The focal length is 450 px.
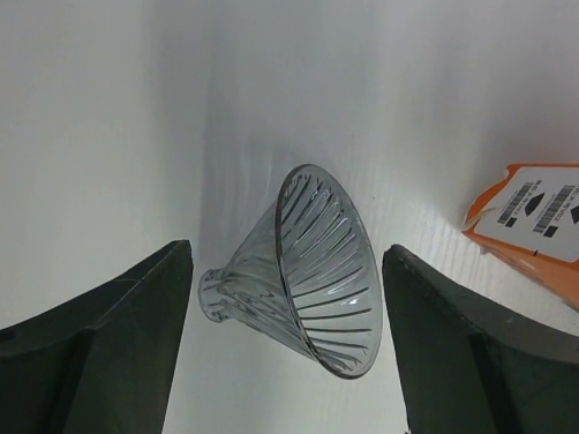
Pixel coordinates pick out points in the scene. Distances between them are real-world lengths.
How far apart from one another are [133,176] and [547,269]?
0.228m

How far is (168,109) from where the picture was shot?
26.3 centimetres

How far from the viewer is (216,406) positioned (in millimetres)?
306

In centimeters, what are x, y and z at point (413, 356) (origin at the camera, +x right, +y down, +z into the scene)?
(3.1, 3.5, 11.4)

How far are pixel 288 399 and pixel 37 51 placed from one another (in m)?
0.268

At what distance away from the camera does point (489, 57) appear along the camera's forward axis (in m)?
0.260

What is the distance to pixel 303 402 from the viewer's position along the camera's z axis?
1.006 feet

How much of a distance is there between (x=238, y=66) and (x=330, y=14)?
0.061 m

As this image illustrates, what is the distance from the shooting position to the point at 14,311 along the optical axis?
0.949 ft

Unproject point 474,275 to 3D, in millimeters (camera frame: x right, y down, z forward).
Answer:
(118, 37, 289)

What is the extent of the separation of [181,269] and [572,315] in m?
0.273

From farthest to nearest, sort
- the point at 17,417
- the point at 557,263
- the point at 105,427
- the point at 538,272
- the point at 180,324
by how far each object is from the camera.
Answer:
the point at 538,272 → the point at 557,263 → the point at 180,324 → the point at 105,427 → the point at 17,417

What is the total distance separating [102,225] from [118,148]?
0.050m

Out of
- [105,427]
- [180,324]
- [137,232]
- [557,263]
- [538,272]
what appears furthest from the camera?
[137,232]

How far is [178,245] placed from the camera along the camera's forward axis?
143 millimetres

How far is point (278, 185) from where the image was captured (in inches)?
10.79

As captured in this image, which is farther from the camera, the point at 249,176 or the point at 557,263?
the point at 249,176

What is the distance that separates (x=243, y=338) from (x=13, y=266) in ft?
0.505

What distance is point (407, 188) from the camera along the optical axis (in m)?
0.276

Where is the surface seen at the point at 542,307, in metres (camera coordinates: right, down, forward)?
(0.164, 0.059, 0.295)

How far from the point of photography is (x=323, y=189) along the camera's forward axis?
26.3 centimetres

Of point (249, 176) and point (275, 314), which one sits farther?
point (249, 176)

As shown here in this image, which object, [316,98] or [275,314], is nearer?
[275,314]
